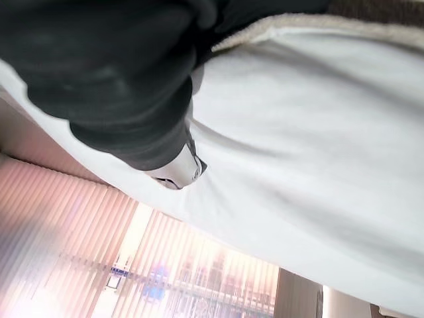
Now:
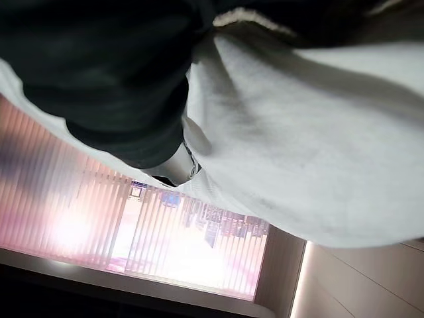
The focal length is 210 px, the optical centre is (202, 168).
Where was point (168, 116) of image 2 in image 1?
on the gripper
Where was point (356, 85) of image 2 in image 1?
out of view
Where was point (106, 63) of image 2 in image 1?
on the gripper
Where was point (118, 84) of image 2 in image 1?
on the gripper
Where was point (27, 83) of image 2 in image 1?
on the gripper
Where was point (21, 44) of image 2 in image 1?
on the gripper
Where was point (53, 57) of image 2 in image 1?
on the gripper
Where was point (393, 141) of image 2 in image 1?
out of view
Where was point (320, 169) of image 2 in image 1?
out of view
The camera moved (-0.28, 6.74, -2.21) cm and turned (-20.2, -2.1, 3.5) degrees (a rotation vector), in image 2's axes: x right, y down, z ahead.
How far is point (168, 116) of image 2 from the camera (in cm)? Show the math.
In image 1: it moves with the camera, so can't triangulate
Estimated depth ≈ 10.5 cm
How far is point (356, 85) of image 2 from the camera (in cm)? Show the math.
In image 1: out of view, so can't triangulate
Estimated depth ≈ 7.9 cm
